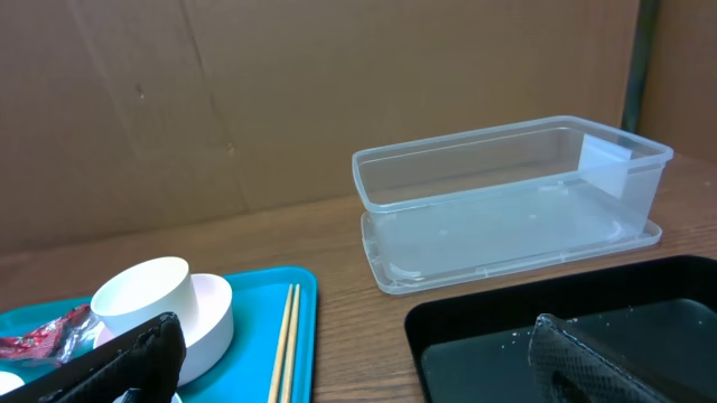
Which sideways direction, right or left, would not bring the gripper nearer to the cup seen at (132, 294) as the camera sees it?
right
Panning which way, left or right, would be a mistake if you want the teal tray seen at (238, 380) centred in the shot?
right
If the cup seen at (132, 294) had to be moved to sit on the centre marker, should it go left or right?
right
